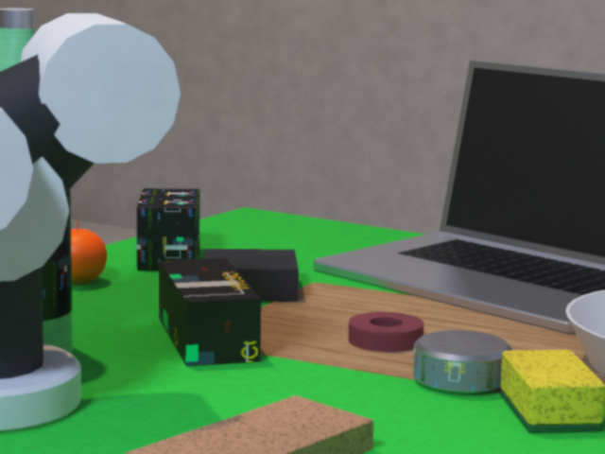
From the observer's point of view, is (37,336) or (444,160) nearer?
(37,336)

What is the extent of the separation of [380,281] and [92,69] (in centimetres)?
56.9

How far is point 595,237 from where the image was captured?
164.5 cm

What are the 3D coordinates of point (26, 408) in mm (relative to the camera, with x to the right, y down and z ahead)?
(-213, 140, 1105)

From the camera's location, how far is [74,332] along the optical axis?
1375 mm

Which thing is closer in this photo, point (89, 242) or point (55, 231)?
point (55, 231)

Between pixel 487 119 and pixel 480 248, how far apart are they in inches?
6.60

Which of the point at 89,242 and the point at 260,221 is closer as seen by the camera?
the point at 89,242

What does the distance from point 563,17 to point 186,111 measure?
134.3 cm

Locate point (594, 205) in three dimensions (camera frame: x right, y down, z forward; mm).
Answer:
(336, -25, 1649)

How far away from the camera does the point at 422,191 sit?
437.9cm

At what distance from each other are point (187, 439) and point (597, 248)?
29.59 inches

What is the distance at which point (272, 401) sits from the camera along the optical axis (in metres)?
1.189

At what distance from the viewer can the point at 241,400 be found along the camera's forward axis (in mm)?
1190

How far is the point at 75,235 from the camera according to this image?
153.4 cm

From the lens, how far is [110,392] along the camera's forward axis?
120.3cm

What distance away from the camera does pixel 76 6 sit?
4912mm

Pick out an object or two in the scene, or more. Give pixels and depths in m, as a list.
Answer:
- laptop (509,202): 1.728 m
